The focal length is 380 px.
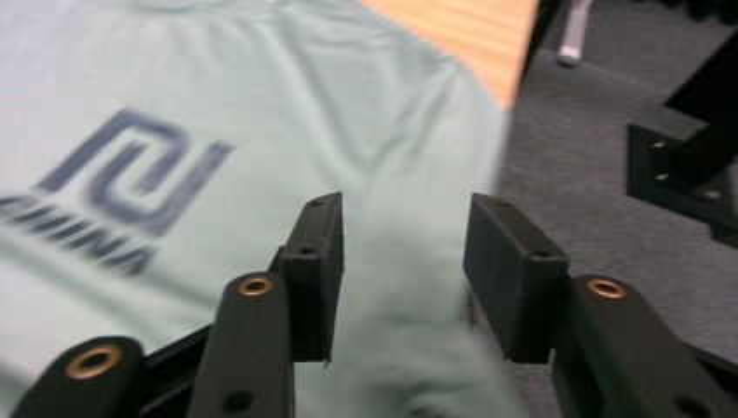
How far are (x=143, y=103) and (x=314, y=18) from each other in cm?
12.2

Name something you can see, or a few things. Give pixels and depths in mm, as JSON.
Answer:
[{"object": "fabric", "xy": [216, 105], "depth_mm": 207}]

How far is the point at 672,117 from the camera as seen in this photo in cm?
126.8

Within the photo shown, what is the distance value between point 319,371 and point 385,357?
26mm

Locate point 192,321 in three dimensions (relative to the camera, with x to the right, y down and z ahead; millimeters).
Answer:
(-68, 44, 146)

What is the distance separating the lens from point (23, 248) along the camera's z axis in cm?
15.1

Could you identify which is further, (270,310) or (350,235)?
(350,235)

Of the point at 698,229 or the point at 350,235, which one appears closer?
the point at 350,235

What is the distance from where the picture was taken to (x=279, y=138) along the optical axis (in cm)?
20.0

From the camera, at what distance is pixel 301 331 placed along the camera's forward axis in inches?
3.02

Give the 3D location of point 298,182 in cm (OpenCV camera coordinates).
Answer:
(-3.4, -1.3, 18.6)

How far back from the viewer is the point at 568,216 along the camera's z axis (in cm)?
101.5

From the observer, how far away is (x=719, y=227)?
1.037 m

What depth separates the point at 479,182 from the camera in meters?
0.197

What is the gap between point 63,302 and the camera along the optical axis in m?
0.143

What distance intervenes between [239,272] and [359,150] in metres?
0.087

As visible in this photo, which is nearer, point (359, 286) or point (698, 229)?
point (359, 286)

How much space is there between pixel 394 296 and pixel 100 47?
22.5cm
